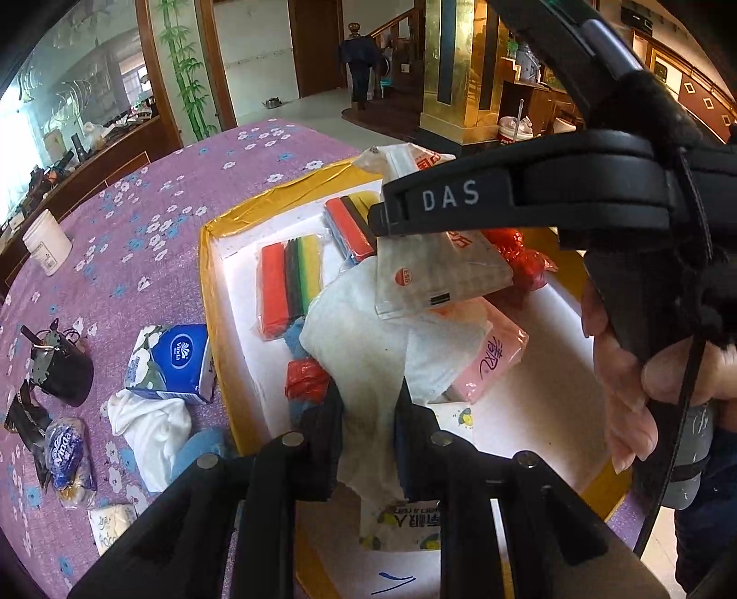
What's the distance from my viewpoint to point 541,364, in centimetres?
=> 15.4 cm
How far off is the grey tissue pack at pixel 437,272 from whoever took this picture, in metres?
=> 0.123 m
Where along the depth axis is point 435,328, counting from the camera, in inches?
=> 5.1 in
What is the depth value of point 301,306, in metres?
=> 0.175 m
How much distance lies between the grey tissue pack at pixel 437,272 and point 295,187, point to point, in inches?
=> 6.9 in
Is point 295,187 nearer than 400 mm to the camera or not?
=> Yep
